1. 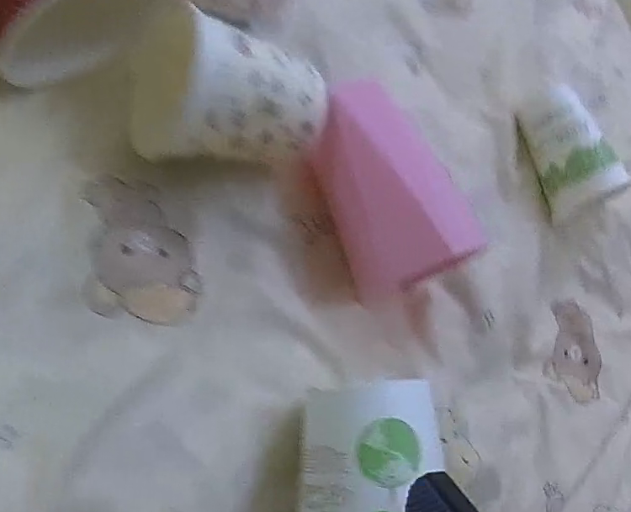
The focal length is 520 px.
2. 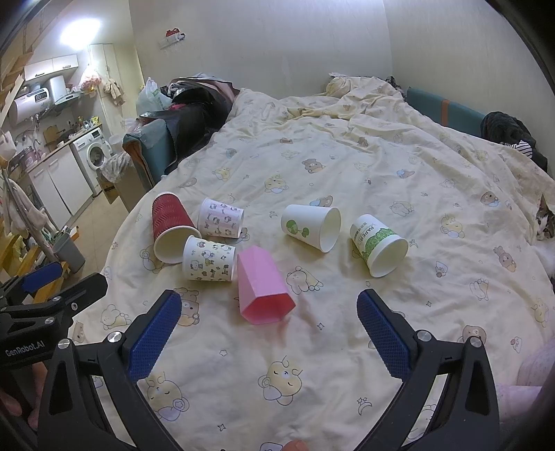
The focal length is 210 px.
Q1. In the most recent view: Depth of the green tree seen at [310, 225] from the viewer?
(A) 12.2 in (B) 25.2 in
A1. A

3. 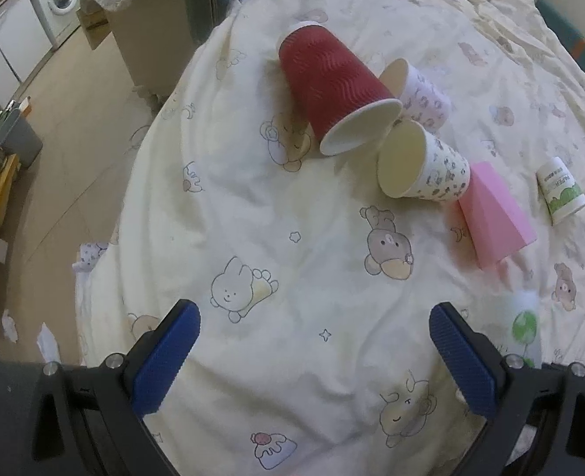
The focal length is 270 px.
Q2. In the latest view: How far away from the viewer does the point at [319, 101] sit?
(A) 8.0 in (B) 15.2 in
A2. A

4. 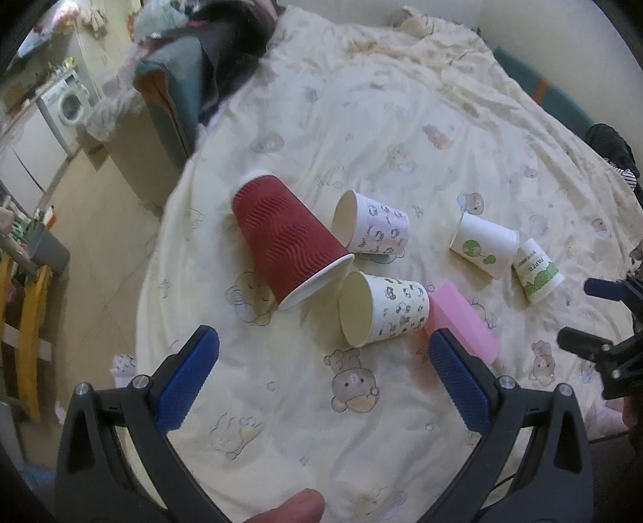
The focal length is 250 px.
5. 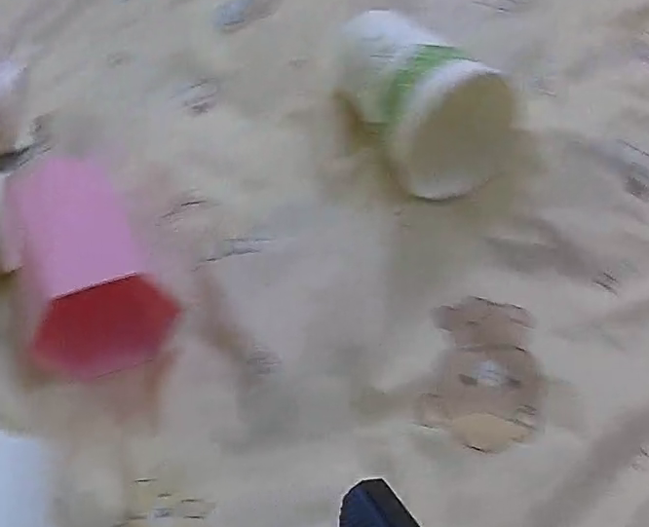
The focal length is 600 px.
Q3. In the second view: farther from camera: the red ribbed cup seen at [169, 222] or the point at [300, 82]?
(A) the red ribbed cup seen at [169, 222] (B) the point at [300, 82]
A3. B

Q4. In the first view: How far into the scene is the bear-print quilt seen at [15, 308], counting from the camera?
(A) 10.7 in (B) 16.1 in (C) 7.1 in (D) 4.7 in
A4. C

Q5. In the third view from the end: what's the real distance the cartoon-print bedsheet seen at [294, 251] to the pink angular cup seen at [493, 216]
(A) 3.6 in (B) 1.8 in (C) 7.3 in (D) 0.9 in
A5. C

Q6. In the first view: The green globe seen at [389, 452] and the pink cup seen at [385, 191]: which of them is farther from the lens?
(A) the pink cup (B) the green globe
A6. A

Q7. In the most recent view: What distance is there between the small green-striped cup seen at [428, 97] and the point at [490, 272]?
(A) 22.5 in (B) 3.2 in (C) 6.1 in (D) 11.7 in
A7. B

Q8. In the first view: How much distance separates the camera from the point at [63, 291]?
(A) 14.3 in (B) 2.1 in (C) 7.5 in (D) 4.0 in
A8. C

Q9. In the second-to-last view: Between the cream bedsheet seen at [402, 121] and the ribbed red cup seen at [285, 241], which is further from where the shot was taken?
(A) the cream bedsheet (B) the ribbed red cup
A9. A

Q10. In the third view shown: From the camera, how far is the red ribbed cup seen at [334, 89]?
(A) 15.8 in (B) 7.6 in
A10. B

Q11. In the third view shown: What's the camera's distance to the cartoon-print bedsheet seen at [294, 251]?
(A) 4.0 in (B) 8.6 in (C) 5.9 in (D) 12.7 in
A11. B

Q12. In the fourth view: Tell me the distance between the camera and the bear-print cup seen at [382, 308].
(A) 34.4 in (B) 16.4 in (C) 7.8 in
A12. C

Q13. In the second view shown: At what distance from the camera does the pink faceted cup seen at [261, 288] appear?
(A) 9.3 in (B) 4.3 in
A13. A

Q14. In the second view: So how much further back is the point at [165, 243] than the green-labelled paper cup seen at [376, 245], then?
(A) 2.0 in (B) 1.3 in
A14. A

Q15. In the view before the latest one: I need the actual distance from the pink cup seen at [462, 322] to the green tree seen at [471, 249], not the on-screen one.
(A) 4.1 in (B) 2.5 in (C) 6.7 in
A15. A

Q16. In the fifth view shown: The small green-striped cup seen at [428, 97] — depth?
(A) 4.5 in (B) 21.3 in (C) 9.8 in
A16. C

